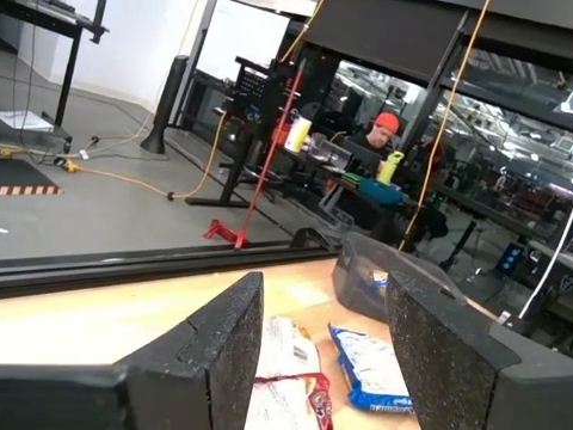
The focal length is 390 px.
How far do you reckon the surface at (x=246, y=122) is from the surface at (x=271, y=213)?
1.07 m
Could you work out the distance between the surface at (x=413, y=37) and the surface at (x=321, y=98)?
0.95 m
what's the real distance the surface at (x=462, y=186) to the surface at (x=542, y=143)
0.65 m
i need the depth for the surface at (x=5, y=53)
3.81 m
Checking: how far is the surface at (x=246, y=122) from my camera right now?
2.47 m
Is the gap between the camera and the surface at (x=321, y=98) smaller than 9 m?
Yes
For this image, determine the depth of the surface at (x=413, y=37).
3.18 m
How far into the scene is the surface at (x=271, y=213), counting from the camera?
3.37 m
